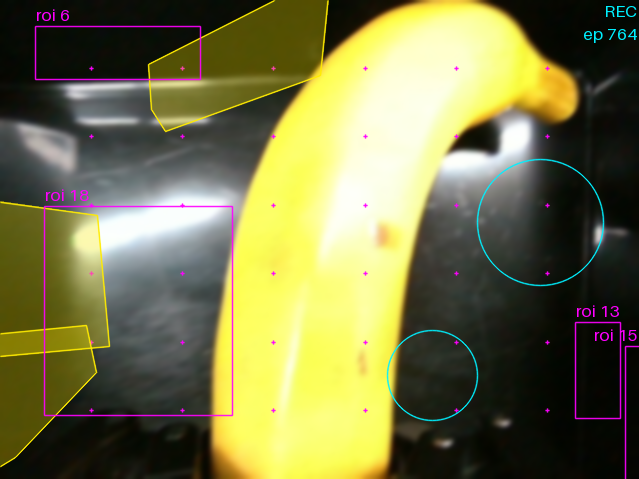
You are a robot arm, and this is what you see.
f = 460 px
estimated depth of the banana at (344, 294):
0.103 m
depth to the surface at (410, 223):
0.110 m
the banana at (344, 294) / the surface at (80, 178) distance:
0.176 m
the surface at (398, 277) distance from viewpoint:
0.109 m
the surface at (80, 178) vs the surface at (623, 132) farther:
the surface at (80, 178)
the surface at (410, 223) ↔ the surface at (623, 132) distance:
0.136 m
